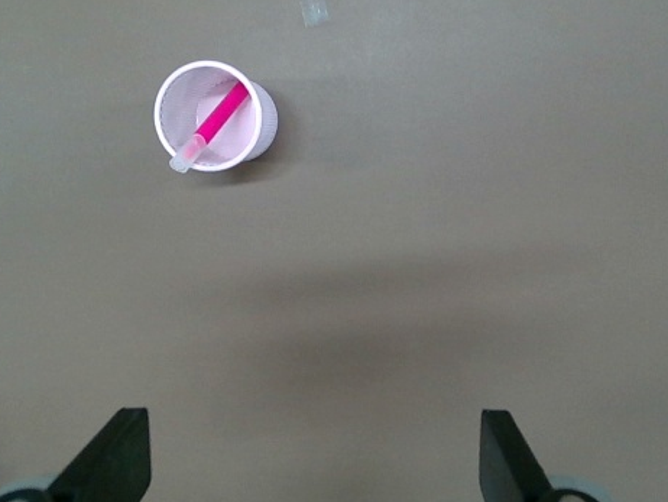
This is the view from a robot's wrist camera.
> Tell me the sideways distance I'd have to cover to line up with the pink marker. Write numbers in words.
Left by one hundred twenty-seven millimetres
> Up or down in my own frame, to aim at the pink marker?
Up
> How far forward is the pink marker, measured from the fingertips along where the gripper points? Write numbers in words.
Two hundred ninety-four millimetres
